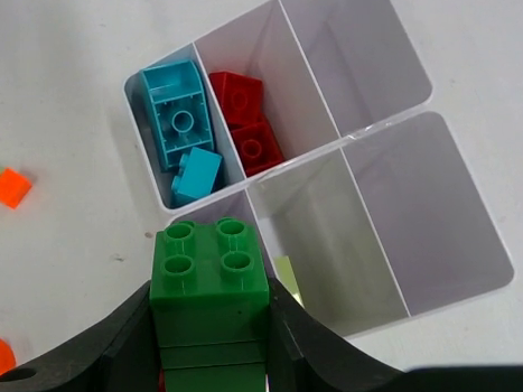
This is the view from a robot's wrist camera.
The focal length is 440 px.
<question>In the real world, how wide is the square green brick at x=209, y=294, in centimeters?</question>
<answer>3.2 cm.</answer>
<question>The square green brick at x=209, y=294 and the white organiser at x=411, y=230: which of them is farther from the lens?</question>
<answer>The white organiser.</answer>
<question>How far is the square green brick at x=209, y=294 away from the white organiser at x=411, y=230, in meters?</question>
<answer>0.190 m.</answer>
